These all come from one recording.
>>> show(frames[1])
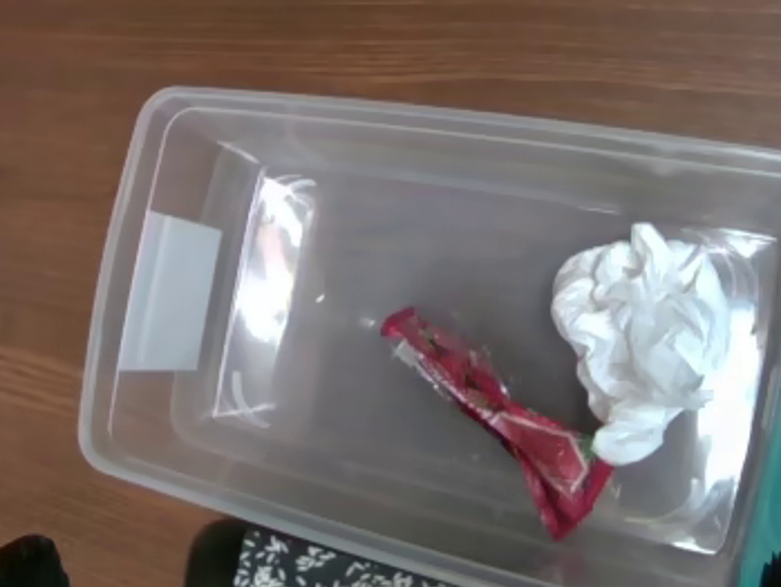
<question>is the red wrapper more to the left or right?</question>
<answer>Right.</answer>
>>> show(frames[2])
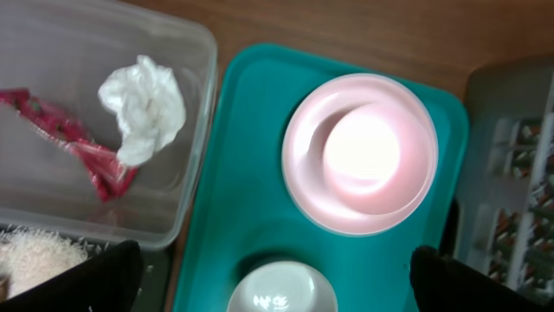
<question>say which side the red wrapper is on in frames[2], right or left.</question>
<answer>Left.</answer>
